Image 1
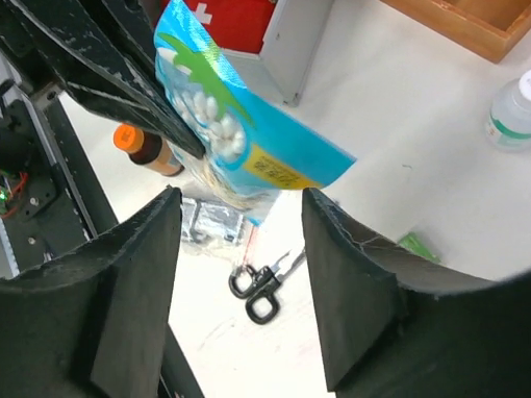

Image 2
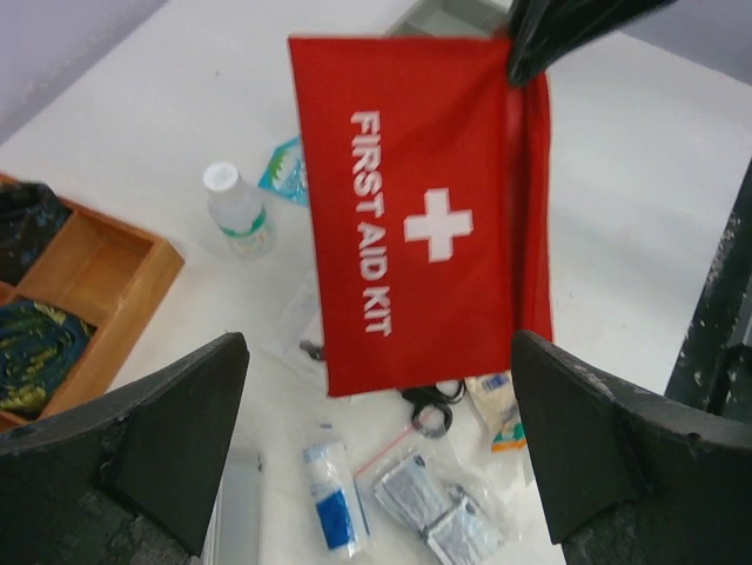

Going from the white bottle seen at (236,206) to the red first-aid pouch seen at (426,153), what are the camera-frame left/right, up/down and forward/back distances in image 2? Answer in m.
0.142 metres to the right, then 0.004 metres up, then 0.142 metres back

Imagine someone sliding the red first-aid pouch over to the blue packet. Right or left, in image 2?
left

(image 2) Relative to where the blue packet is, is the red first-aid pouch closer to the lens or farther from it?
closer

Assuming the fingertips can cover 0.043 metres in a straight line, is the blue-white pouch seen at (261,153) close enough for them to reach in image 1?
yes

